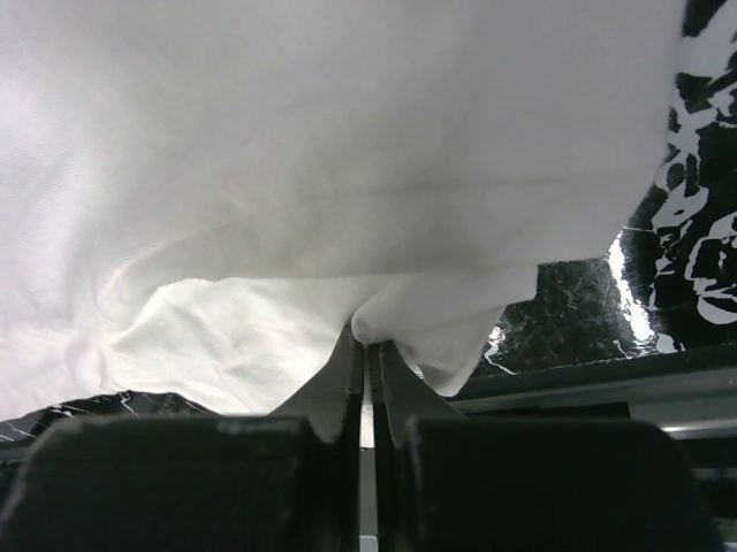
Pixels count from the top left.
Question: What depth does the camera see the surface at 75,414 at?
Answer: About 26.3 centimeters.

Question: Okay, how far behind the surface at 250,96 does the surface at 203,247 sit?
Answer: It's 3.5 centimeters deeper.

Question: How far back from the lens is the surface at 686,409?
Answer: Roughly 15.4 centimeters from the viewpoint.

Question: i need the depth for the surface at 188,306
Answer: Approximately 15.2 centimeters.

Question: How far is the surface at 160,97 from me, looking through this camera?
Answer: About 9.7 centimeters.

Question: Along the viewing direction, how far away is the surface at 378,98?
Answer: That's 8.5 centimeters.

